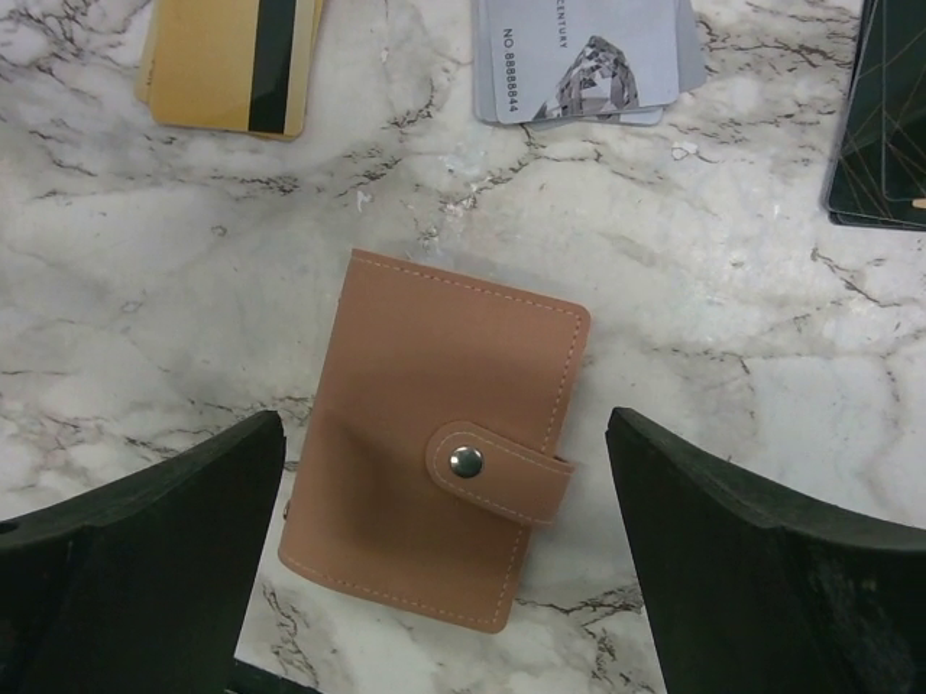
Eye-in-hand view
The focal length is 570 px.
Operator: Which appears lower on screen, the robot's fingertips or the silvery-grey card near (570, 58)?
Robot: The robot's fingertips
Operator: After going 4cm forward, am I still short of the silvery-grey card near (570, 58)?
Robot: Yes
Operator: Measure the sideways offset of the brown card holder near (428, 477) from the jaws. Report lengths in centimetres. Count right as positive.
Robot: -0.5
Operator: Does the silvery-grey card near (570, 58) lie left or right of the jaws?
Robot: right
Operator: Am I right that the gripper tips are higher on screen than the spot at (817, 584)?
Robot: Yes
